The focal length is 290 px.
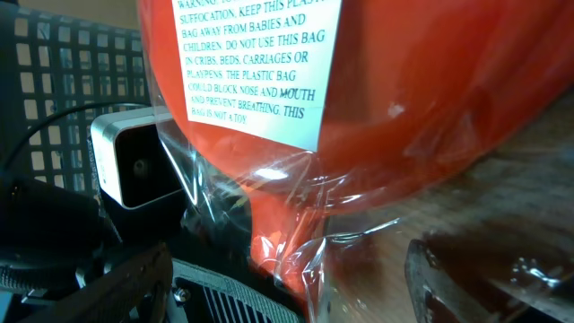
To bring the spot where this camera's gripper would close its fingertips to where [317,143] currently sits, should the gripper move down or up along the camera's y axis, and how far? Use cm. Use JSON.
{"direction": "up", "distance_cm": 3.9}

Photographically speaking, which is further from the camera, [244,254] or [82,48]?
[82,48]

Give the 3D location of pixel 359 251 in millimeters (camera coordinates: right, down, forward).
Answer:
(31, 38, 120)

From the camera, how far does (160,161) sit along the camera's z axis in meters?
0.142

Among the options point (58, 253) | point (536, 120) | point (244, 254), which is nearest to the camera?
point (536, 120)

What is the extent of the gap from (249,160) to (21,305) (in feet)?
0.690

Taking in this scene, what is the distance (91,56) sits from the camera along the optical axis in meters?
0.434

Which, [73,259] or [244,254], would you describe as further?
[73,259]

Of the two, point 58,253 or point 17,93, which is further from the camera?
point 17,93

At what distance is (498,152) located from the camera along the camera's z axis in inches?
2.75

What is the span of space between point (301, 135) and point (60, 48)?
0.495 metres

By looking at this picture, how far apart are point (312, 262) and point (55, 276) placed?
0.171 meters

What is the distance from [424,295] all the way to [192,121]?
8.8 centimetres

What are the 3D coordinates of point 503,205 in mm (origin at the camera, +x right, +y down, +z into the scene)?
(53, 11, 69)

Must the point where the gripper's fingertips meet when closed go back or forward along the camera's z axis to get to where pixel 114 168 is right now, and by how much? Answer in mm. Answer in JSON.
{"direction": "forward", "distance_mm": 31}

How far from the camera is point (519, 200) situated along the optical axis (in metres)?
0.066

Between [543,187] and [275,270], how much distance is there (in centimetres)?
8.3

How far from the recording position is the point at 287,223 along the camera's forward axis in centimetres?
9.8

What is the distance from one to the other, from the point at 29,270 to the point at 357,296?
18.5 centimetres

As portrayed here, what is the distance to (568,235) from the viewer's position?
5.9 centimetres

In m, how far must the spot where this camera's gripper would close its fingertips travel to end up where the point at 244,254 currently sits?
0.031

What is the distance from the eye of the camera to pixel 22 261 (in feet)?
0.541

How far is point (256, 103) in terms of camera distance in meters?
0.078

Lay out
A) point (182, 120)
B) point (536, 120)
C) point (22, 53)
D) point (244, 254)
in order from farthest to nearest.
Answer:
point (22, 53)
point (244, 254)
point (182, 120)
point (536, 120)

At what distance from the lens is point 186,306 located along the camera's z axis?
0.117m

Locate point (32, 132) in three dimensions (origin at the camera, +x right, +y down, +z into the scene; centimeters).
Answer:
(-36.0, -4.0, 41.2)

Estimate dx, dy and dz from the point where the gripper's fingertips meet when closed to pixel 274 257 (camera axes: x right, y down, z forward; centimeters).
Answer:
(-0.3, 0.1, 1.2)
